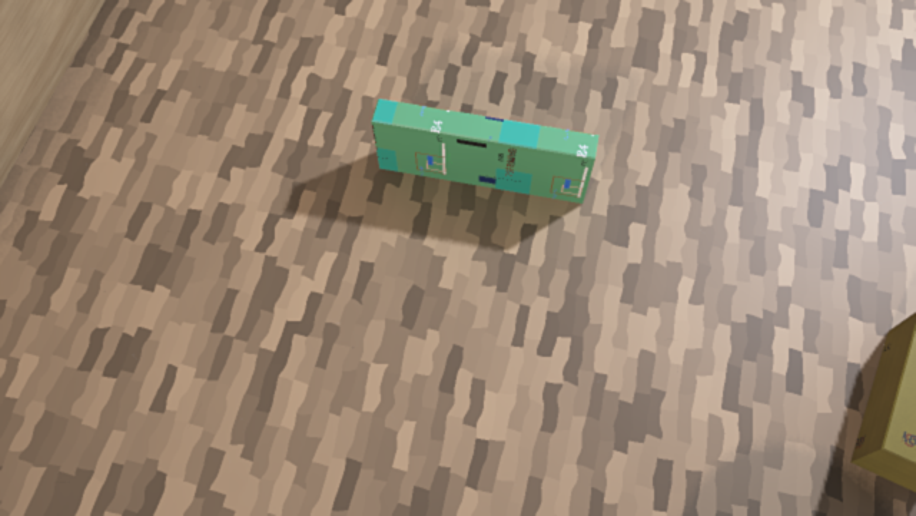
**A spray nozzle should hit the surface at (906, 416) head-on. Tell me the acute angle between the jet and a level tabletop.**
90 degrees

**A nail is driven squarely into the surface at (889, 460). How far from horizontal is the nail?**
1 degree

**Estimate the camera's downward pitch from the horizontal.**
65 degrees

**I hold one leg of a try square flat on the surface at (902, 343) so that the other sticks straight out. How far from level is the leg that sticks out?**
0 degrees

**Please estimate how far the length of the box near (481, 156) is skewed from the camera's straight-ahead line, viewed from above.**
78 degrees

